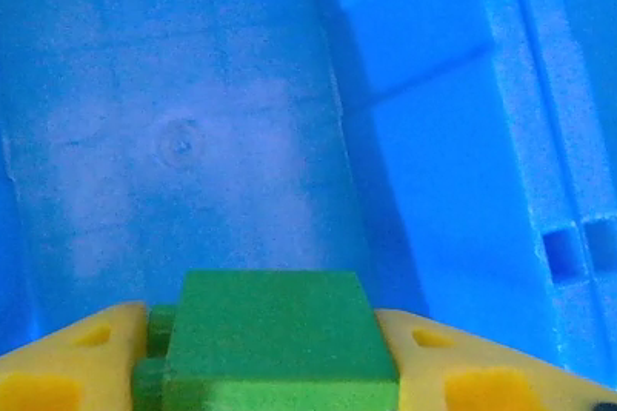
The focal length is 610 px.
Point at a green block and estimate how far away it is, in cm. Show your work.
Location: (279, 400)
Edges: (165, 380), (397, 380)
Apparent span = 397 − 165 = 232 px
True span ≈ 2.7 cm
Distance = focal length × true span / apparent span = 610 × 2.7 / 232 = 7.1 cm
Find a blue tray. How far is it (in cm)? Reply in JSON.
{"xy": [131, 19], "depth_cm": 23.0}
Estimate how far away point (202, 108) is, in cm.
22.9
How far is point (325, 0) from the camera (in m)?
0.233
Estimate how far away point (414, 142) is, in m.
0.180
